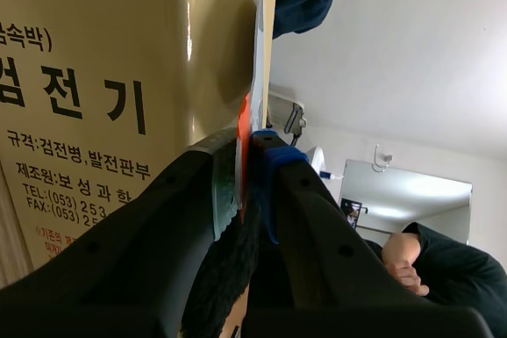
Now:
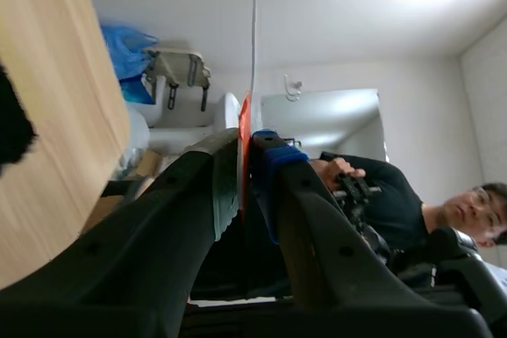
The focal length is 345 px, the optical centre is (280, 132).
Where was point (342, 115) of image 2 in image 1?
[425, 200]
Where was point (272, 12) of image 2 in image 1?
[385, 85]
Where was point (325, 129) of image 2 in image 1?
[403, 209]
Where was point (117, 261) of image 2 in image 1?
on the gripper
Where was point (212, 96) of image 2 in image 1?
[302, 146]
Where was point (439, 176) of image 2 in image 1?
out of view
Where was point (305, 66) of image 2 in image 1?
[400, 141]
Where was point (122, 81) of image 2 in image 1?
hidden
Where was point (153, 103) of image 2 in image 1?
hidden
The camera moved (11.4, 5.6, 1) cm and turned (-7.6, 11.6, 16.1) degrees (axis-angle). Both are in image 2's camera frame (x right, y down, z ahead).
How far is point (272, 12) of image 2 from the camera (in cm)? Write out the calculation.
In image 1: (385, 85)
Lens distortion: small
Corrected for the turn = (385, 85) rotated by (7.6, -11.6, -16.1) degrees = (292, 22)
Disparity in x = 292 - 272 = 20 px
Pixels from centre = 292 - 280 = 12 px
Depth = (focal length · move right - pixels from centre · move ahead) / disparity = (345 · 11.4 - 12 · 1) / 20 = (3933 - 12) / 20 = 3921 / 20 = 196.1 cm
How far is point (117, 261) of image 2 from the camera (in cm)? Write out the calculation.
In image 1: it moves with the camera, so can't triangulate
Estimated depth ≈ 6.0 cm
